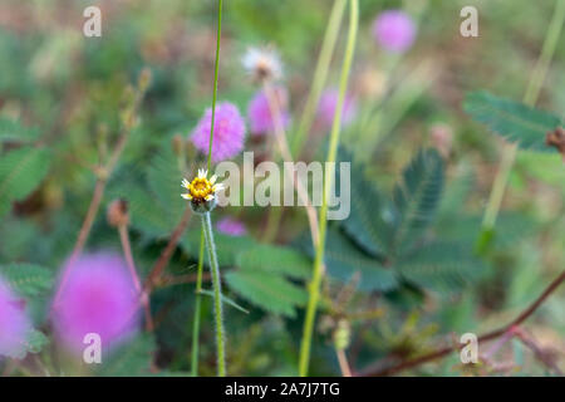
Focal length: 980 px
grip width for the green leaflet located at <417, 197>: 0.6 inches
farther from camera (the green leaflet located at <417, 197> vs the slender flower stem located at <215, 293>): the green leaflet
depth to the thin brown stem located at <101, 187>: 12.8 inches
